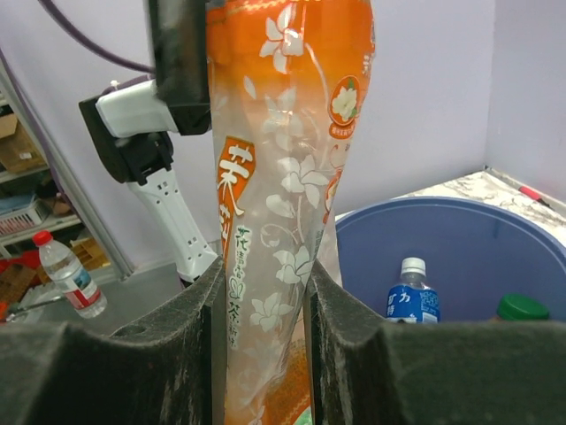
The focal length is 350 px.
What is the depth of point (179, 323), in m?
0.076
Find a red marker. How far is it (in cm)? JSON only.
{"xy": [523, 189], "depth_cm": 83.2}
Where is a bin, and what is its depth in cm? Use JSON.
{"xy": [484, 254], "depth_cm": 39.3}
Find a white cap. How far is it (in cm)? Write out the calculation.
Location: (411, 265)
Endpoints: (402, 265), (425, 266)
Apparent size = √((425 - 402)² + (266 - 265)²) = 23 px
Real size ≈ 2.9 cm
Depth = focal length · real size / apparent size = 350 · 2.9 / 23 = 44.1 cm
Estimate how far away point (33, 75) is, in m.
0.670
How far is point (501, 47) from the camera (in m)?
0.811
